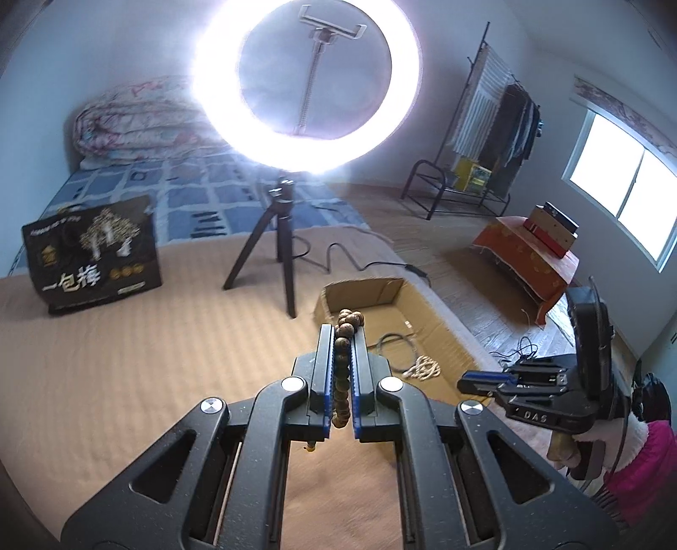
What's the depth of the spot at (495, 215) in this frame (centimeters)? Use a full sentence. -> Along the camera's viewing axis, the spot at (495, 215) is 271.2 centimeters out.
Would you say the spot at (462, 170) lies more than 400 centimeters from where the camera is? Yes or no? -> no
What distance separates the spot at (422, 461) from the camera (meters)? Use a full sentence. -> In this image, the depth of the spot at (422, 461) is roughly 0.048 meters.
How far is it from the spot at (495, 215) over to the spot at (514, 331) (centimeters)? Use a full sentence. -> The spot at (495, 215) and the spot at (514, 331) are 215.5 centimeters apart.
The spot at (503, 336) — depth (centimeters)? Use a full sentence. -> The distance from the camera to the spot at (503, 336) is 102.3 centimeters.
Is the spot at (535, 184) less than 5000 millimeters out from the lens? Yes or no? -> yes
